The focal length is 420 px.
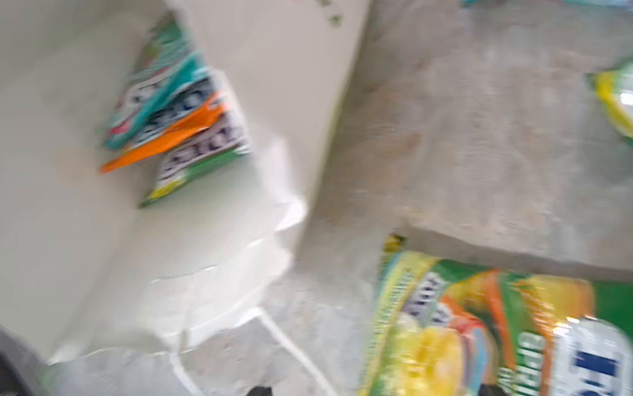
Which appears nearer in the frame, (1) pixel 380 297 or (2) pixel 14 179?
(1) pixel 380 297

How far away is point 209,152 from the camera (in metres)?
0.313

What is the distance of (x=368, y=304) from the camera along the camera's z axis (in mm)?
285

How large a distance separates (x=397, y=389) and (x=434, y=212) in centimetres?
10.3

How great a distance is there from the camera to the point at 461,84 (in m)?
0.282

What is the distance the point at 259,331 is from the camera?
13.19 inches

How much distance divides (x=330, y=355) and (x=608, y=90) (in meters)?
0.228

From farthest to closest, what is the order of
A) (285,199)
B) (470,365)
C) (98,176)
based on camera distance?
(98,176)
(470,365)
(285,199)

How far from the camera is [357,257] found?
29.9cm

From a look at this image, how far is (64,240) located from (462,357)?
261 millimetres

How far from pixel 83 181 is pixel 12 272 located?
7.1cm

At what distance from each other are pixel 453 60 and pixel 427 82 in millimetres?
24

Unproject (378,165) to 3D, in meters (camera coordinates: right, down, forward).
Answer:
(0.048, -0.022, 0.307)

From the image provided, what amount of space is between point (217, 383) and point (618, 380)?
273 mm

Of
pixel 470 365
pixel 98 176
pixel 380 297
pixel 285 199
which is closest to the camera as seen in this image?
pixel 285 199

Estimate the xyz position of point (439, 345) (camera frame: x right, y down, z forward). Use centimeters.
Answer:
(6.6, 7.2, 21.7)

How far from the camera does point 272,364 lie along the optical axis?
0.321m

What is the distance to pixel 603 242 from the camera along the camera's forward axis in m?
0.212

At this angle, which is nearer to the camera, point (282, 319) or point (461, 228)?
point (461, 228)

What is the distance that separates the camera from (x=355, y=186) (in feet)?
1.033

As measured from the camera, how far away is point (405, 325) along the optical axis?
0.231 meters

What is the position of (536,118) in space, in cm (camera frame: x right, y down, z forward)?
(13.9, -4.6, 24.6)

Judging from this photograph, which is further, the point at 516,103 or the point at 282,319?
the point at 282,319
